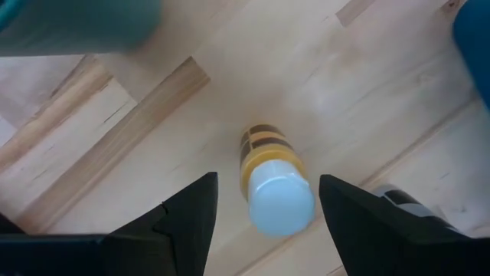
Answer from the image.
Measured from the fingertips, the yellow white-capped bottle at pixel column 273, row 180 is 0.6 in away.
